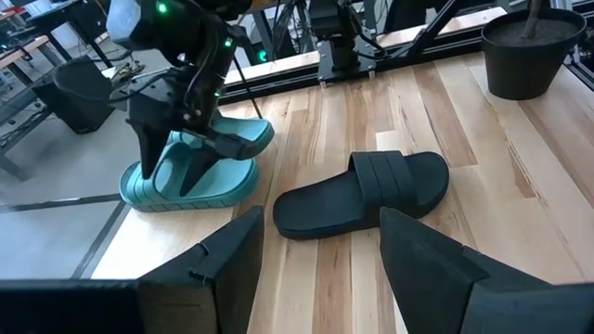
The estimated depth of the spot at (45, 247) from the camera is 2063 mm.
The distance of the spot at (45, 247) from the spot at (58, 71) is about 1795 mm.
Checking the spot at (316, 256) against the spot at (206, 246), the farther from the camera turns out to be the spot at (316, 256).
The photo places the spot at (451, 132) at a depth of 470 mm.
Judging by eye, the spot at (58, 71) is 2886 mm from the camera.
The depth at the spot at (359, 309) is 328 mm.
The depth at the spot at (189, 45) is 305 mm.
